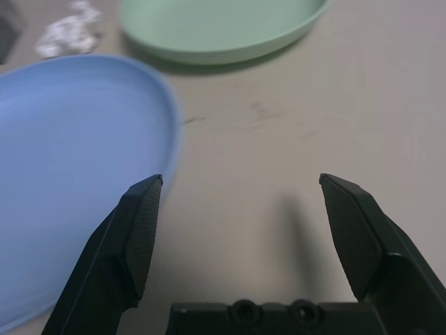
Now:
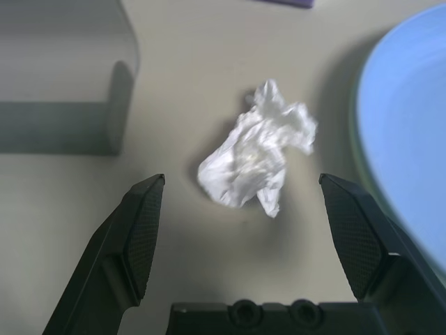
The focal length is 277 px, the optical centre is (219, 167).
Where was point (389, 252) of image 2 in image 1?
on the gripper
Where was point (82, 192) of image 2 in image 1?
out of view
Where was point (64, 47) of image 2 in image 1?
out of view
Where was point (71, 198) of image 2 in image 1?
out of view
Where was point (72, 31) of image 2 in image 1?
out of view
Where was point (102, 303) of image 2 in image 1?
on the gripper
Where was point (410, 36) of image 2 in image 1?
out of view
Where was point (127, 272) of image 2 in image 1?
on the gripper
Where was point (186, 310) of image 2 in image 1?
on the gripper
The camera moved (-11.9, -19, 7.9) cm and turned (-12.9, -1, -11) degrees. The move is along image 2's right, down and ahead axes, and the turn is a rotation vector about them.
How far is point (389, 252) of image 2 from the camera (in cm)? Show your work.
Same point in image 1: it moves with the camera, so can't triangulate
Depth by eye ≈ 7.3 cm
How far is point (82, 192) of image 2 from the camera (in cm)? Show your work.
Same point in image 1: out of view, so can't triangulate
Depth by eye ≈ 16.3 cm
